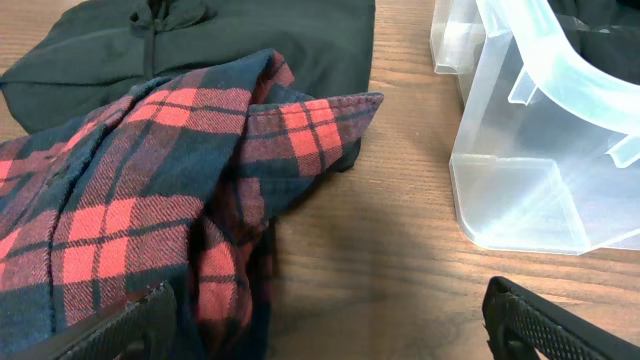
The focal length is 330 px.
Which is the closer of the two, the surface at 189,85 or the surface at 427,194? The surface at 189,85.
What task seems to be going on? Clothes seem to be being sorted or put away into a bin.
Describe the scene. Two pieces of fabric that look like clothing lie on a wooden surface, one partly on top of the other. A clear plastic bin with something dark inside stands at the upper right. Dark gripper tips show at the bottom edge.
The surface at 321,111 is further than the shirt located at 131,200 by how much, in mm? 53 millimeters.
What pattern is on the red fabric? Plaid checks
